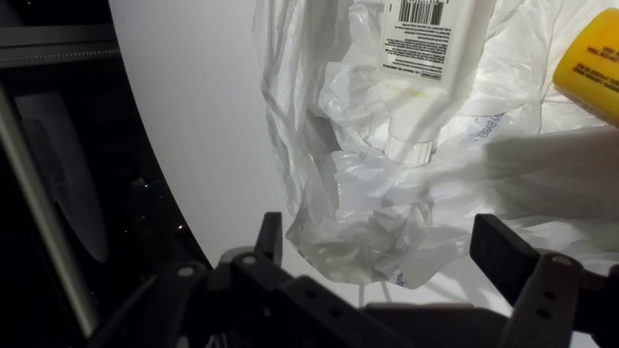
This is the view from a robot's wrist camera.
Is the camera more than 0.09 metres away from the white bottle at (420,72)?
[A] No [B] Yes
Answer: B
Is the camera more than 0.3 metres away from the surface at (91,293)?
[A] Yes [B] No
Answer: A
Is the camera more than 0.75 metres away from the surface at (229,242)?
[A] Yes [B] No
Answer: B
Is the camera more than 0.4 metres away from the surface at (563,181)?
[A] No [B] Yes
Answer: A
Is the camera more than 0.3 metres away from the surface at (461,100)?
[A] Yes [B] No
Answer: B
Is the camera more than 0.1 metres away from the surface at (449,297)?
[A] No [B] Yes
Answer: B
